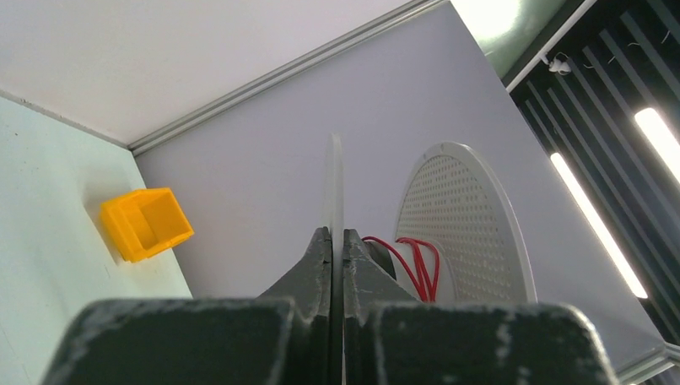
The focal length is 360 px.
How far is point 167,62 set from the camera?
737 mm

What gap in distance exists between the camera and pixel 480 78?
3.110 ft

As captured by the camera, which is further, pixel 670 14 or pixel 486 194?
pixel 670 14

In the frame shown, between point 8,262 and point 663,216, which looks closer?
point 8,262

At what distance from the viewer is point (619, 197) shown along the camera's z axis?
225.5 cm

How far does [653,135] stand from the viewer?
1876 millimetres

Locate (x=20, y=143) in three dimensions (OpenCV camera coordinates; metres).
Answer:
(-0.507, -0.078, 0.575)

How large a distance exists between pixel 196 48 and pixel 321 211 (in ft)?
1.505

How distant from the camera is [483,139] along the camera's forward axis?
36.25 inches

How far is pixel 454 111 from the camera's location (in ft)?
3.076

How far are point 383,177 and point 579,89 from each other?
2.055 meters

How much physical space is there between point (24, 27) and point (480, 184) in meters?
0.684

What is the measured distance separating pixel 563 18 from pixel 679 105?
2.438 ft

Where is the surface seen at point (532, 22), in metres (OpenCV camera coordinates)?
(1.112, -0.981, 2.062)

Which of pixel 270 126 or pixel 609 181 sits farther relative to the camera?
pixel 609 181

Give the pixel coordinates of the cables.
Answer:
(418, 263)

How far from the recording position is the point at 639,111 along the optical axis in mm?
1906

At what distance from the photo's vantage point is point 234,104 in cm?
96.9
